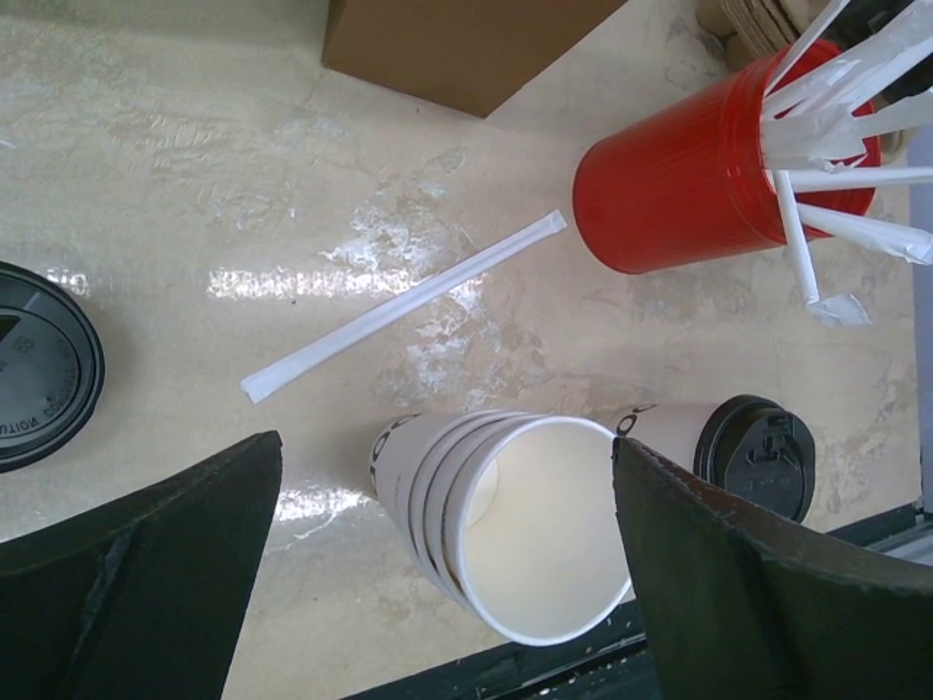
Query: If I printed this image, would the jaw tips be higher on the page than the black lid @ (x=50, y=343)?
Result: No.
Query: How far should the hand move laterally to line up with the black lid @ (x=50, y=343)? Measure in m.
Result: Left: 0.187m.
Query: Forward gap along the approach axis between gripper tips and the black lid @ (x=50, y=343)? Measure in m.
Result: 0.097m.
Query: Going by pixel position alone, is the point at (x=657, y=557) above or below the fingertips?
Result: Below.
